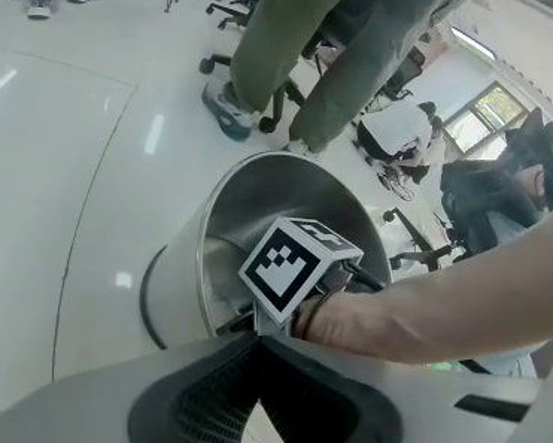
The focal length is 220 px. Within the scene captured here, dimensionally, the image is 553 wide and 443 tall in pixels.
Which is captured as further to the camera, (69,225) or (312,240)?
(69,225)

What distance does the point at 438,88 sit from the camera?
160.32 inches

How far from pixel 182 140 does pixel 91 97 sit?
0.937 feet

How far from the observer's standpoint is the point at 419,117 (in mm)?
1500

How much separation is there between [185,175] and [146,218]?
0.543 feet

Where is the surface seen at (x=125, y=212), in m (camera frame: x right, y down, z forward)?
(-0.299, -0.018, 0.398)

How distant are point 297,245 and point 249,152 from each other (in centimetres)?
63.5

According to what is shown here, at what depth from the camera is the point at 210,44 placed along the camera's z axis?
1.082 metres

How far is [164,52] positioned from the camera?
764mm

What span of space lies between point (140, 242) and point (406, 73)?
12.736 ft

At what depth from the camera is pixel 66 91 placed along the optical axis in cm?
40.6

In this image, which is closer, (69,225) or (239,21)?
(69,225)

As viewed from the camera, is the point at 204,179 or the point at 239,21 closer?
the point at 204,179

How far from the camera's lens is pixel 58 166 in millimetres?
337

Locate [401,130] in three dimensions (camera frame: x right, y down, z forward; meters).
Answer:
(0.930, -0.667, 1.500)

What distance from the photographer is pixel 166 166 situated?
513 mm

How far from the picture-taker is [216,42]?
45.34 inches

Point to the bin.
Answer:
(233, 227)
